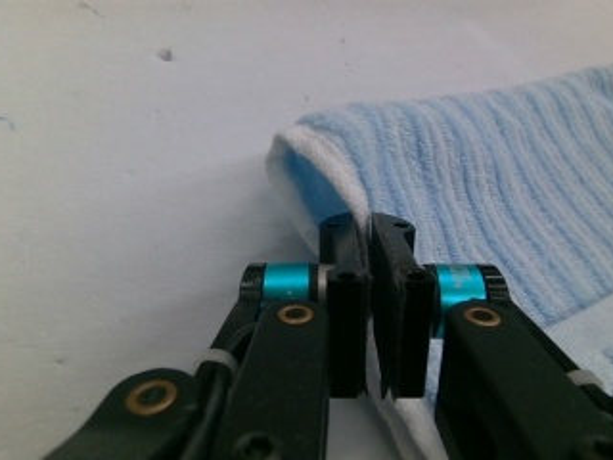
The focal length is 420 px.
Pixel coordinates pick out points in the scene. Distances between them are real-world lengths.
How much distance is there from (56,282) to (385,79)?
0.156 m

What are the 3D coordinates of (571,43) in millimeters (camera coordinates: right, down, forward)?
(192, -135, 291)

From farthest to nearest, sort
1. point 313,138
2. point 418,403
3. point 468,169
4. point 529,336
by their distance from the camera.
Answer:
point 468,169
point 313,138
point 418,403
point 529,336

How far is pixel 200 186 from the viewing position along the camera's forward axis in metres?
0.130

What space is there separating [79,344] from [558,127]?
21.4 centimetres

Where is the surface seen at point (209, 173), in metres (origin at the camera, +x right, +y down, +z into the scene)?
(-0.030, -0.018, 0.133)

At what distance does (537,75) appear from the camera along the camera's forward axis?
244 mm

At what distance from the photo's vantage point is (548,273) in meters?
0.147

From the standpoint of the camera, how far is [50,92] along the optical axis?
0.132 meters

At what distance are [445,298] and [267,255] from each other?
0.194 feet

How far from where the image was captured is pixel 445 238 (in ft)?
0.448

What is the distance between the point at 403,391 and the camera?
0.080 meters

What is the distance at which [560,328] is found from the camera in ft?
0.438

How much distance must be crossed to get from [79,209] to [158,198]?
0.020 metres

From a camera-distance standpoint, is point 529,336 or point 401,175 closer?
point 529,336

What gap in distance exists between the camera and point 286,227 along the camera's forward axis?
0.124 m

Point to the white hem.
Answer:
(294, 192)

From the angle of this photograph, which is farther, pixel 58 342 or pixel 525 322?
pixel 58 342
